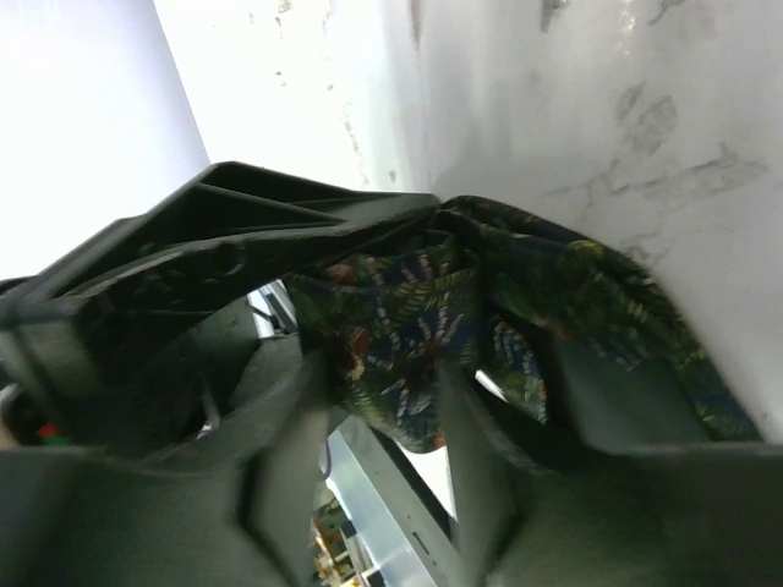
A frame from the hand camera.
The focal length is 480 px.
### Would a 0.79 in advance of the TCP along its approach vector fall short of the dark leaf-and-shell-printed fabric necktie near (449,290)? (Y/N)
N

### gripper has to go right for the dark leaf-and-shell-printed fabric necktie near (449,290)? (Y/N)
Y

